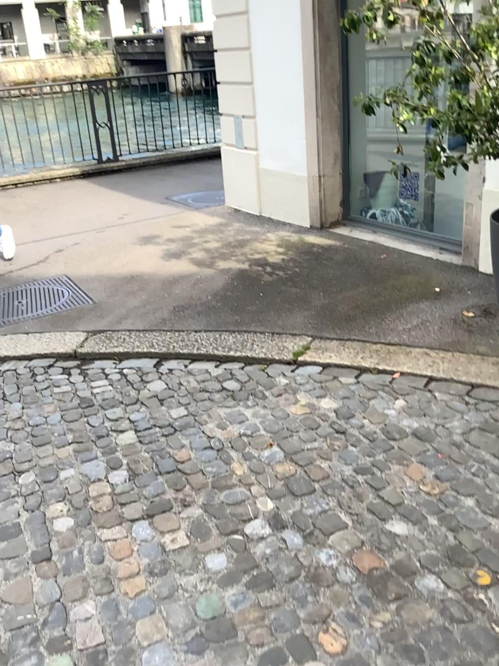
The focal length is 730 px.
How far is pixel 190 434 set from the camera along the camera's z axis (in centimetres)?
327

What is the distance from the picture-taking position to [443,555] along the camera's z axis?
2262 millimetres

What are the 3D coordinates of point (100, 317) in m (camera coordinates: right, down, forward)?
(-0.97, -0.10, 4.81)

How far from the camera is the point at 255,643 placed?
2002 mm

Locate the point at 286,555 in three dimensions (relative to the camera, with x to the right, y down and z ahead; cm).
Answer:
(12, 72, 237)

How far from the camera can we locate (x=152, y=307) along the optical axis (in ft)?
16.1

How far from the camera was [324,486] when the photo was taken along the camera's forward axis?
8.97 feet

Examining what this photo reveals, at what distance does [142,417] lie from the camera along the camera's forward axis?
11.4ft

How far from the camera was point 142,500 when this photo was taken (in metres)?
2.80

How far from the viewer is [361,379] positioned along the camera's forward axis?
3596 millimetres

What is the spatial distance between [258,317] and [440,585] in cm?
256

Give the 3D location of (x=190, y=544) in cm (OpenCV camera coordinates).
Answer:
(-20, 72, 249)

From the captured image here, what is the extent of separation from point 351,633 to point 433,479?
85 centimetres

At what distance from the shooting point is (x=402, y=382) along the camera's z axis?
3512mm
